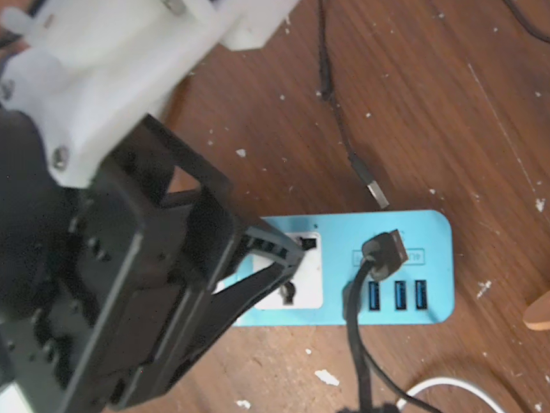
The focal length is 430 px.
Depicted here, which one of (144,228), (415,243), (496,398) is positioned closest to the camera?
(144,228)

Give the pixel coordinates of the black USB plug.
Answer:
(384, 250)

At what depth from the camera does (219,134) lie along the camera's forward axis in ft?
0.830

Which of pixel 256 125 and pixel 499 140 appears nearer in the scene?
pixel 499 140

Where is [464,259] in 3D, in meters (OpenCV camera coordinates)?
(0.100, 0.026, 0.214)

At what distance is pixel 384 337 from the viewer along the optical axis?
22.5 centimetres

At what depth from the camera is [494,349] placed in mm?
210

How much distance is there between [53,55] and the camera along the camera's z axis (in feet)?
0.414

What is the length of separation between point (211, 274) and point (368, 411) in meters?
0.067

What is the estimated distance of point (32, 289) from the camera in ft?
0.434

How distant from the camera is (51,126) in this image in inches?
4.94

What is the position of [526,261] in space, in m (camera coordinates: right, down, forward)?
(0.130, 0.027, 0.205)

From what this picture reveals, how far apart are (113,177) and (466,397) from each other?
19.6cm

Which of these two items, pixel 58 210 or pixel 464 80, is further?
pixel 464 80

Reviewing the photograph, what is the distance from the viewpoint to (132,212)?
0.116m

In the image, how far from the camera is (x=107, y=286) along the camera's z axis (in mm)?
120

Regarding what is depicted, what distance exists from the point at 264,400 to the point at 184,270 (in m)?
0.135

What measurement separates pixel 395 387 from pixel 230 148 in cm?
15.1
